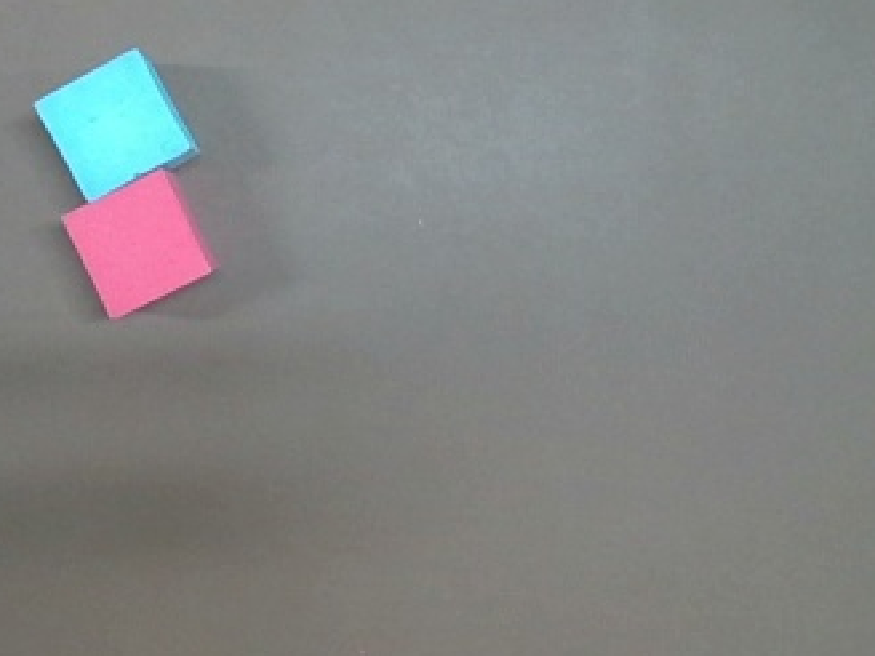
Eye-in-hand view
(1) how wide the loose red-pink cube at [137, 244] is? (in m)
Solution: 0.061 metres
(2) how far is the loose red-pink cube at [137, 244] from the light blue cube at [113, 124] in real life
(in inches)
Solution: 2.5 inches
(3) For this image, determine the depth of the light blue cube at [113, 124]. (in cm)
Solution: 52.8 centimetres
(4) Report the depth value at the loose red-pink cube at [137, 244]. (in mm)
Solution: 535 millimetres
